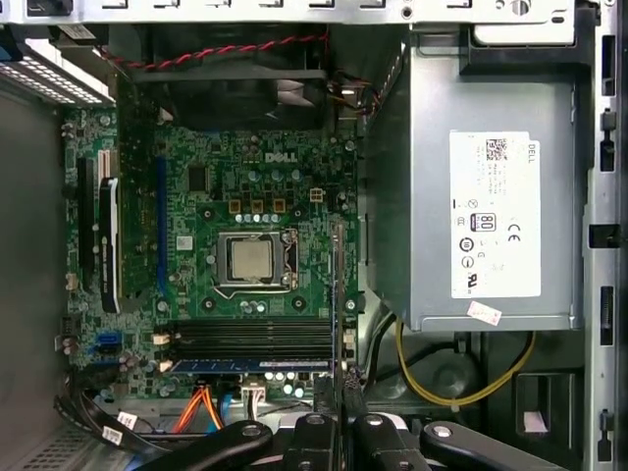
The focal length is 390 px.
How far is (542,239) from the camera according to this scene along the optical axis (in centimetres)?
18.3

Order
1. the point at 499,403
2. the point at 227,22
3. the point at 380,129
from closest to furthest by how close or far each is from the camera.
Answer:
1. the point at 227,22
2. the point at 380,129
3. the point at 499,403

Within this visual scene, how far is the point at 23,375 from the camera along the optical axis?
11.01 inches

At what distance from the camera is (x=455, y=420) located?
33.3 cm

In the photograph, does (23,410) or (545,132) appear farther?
(23,410)

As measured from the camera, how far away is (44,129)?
0.305 m

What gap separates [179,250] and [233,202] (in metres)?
0.061

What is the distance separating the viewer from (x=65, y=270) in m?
0.326

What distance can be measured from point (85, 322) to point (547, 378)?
0.335m

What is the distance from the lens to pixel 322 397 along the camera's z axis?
0.456 feet

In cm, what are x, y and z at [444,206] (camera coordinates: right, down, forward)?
(6.2, -1.6, 18.3)

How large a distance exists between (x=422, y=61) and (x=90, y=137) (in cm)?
27.7

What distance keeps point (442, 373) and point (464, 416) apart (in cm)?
4.1

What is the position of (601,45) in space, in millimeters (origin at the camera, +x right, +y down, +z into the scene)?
(129, -87, 172)

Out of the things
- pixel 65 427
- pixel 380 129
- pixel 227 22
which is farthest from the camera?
pixel 65 427

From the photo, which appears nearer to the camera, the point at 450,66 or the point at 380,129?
the point at 450,66

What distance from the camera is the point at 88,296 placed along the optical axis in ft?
1.066

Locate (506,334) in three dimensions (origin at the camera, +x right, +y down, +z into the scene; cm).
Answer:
(14.5, 7.0, 28.9)

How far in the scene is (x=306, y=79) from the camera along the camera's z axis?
185mm

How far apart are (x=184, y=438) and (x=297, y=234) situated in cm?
17.3

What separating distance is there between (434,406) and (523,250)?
0.678 feet

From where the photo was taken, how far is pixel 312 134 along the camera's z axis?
32.4cm
